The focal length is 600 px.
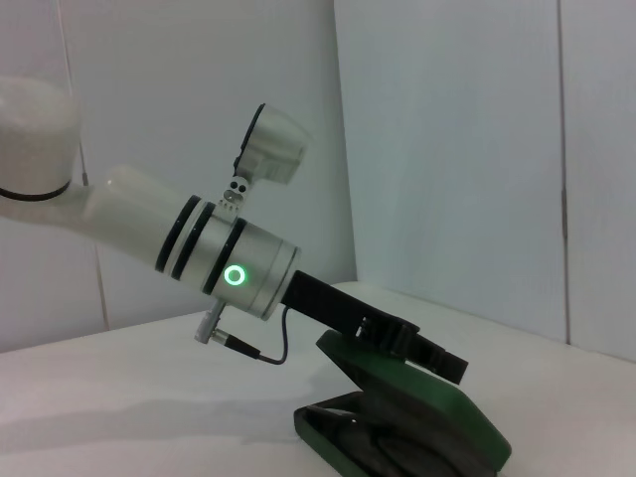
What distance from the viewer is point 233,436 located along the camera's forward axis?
46.7 cm

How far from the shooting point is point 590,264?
0.594 metres

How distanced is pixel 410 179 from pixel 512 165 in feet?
0.585

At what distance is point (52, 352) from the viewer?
69.9cm

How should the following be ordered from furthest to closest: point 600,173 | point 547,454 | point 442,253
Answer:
point 442,253, point 600,173, point 547,454

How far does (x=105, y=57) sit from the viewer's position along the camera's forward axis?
76.8cm

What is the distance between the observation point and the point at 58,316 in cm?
75.4

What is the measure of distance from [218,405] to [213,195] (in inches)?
15.68

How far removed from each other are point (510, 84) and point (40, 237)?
0.573m

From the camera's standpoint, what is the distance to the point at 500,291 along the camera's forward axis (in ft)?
2.296

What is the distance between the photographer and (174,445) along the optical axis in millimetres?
459

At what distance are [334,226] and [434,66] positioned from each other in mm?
317

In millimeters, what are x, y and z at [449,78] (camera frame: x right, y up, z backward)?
(149, 193, -721)

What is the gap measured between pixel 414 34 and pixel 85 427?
582 mm

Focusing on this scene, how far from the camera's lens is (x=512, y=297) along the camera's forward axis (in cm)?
68.6

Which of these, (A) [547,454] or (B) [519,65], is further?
(B) [519,65]

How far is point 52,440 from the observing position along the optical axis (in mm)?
482

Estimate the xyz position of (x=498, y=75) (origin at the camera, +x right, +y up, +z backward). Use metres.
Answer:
(0.187, 0.179, -0.655)

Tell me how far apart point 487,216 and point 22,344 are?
576mm

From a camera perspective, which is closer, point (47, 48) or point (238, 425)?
point (238, 425)

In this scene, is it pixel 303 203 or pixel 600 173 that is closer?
pixel 600 173

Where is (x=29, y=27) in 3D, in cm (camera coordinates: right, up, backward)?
(-35.0, 25.2, -71.9)

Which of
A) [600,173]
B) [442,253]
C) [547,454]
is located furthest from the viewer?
[442,253]
